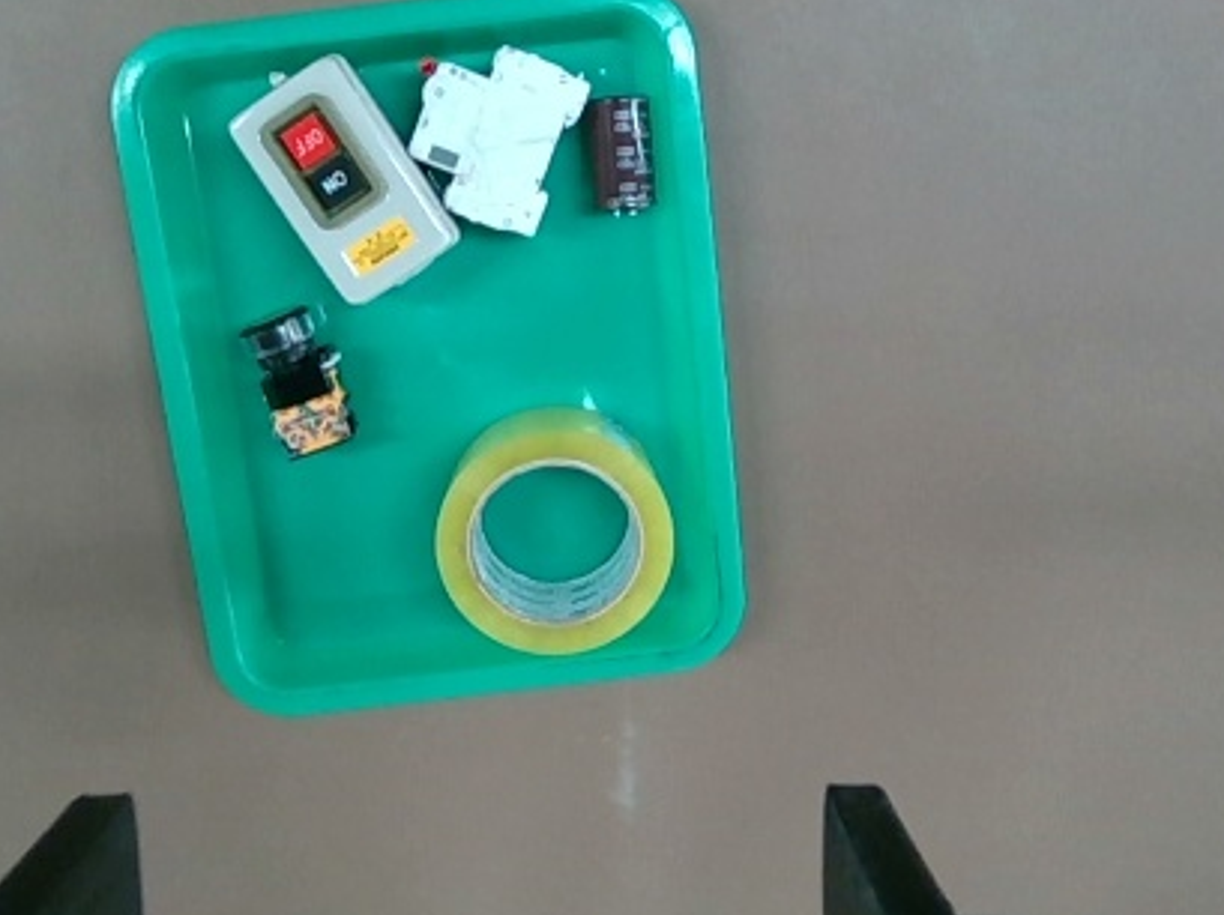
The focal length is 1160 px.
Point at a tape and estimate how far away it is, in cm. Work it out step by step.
Location: (555, 617)
Endpoints: (555, 411), (555, 653)
Size in the image = 653 - 411 = 242 px
Real size: about 11.4 cm
Distance from the camera = focal length * real size / size in the image = 1160 * 11.4 / 242 = 54.6 cm
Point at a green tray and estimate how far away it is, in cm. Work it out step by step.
Location: (582, 315)
Endpoints: (395, 5), (473, 691)
Size in the image = sqrt((473 - 395)^2 + (691 - 5)^2) = 690 px
Real size: about 33.0 cm
Distance from the camera = focal length * real size / size in the image = 1160 * 33.0 / 690 = 55.5 cm
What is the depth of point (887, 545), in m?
0.597
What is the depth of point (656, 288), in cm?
56.5
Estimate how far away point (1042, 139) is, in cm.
55.7
